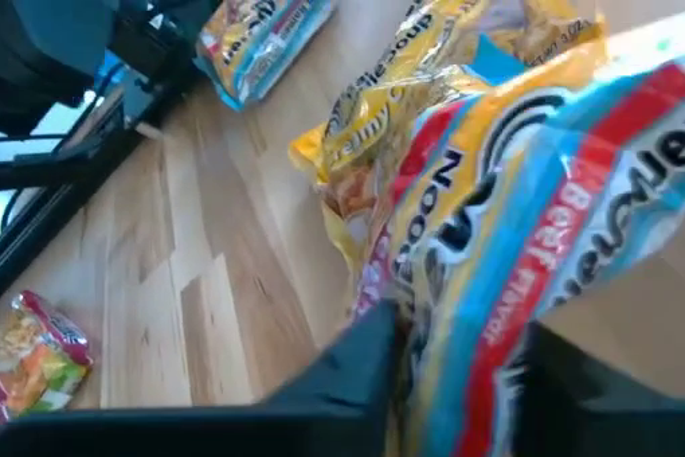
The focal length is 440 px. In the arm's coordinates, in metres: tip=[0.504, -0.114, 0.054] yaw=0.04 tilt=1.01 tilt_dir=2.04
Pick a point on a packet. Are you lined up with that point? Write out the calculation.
Packet: pixel (35, 363)
Spot straight below the gripper: (445, 318)
Error right in the picture ≈ -0.321 m
Error up in the picture ≈ 0.036 m, ignoring height (the point only appears below the landing spot because of the viewpoint)
Picture right, in the arm's axes = (cos(yaw), sin(yaw)) = (cos(0.04), sin(0.04)) = (0.999, 0.040)
Picture up, in the arm's axes = (-sin(yaw), cos(yaw)) = (-0.040, 0.999)
Move = error right × picture right + error up × picture up = -0.321 × (0.999, 0.040) + 0.036 × (-0.040, 0.999) = (-0.322, 0.023) m
Goal = tip + move = (0.504, -0.114) + (-0.322, 0.023) = (0.182, -0.091) m
Length of the move = √((-0.322)² + 0.023²) = 0.323 m
Lined up (within 0.02 m)? 0.323 ≥ 0.02, so no
